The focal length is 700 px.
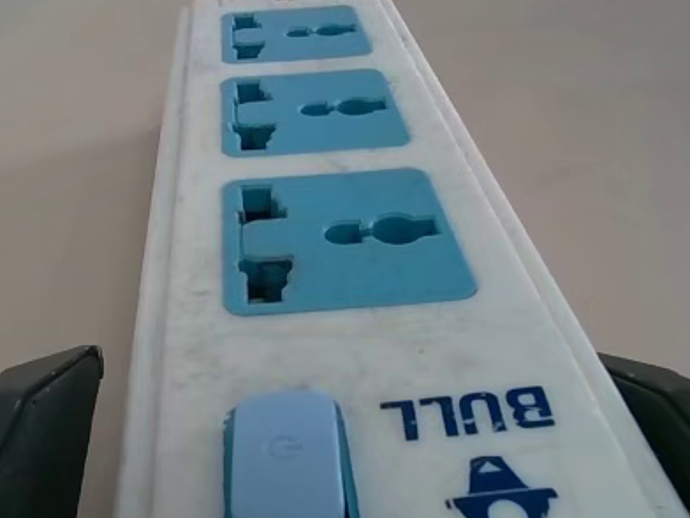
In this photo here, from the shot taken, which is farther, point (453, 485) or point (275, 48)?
point (275, 48)

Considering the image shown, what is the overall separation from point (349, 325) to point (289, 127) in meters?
0.052

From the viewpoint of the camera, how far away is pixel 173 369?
0.080m

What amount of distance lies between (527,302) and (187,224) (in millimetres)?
49

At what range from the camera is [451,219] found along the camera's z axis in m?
0.105

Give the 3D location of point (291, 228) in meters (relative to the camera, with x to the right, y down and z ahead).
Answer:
(-0.008, -0.004, 0.103)

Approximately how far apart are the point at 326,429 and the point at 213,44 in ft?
0.363

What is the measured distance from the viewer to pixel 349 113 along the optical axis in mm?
137

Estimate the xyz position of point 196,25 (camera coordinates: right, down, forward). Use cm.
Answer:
(-3.6, -5.5, 16.6)

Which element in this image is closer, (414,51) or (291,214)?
(291,214)

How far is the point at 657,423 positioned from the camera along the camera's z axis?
3.19 inches

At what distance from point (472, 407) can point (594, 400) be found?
0.043 feet

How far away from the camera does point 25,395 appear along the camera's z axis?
76mm

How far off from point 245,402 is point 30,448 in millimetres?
25

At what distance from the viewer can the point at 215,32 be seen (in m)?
0.162

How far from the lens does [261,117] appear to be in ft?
0.426

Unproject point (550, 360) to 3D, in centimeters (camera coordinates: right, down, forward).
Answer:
(2.3, 1.2, 8.2)

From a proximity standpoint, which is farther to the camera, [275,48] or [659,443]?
[275,48]

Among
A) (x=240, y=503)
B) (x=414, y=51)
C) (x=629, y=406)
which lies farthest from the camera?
(x=414, y=51)

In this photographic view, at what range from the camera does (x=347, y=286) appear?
0.093 metres

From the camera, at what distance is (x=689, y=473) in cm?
7.5

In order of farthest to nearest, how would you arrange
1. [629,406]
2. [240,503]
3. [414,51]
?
[414,51] → [629,406] → [240,503]

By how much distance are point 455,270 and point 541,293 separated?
11 millimetres
